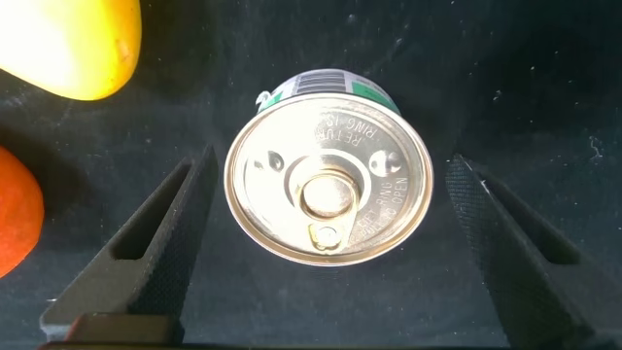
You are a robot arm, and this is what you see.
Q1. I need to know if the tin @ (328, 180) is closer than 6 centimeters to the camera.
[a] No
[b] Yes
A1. [a] No

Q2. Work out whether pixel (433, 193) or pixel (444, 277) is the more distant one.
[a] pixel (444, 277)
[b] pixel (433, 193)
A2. [a] pixel (444, 277)

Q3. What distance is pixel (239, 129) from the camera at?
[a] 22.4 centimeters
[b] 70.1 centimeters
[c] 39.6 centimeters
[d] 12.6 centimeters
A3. [d] 12.6 centimeters

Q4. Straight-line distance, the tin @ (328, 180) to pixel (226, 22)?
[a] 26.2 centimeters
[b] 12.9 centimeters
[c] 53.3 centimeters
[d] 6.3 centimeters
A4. [d] 6.3 centimeters

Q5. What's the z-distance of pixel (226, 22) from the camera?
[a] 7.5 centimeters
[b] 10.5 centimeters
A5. [b] 10.5 centimeters

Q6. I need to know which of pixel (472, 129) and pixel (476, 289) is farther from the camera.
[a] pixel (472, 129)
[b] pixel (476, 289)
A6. [b] pixel (476, 289)

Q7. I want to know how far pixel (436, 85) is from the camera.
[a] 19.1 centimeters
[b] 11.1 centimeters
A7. [b] 11.1 centimeters

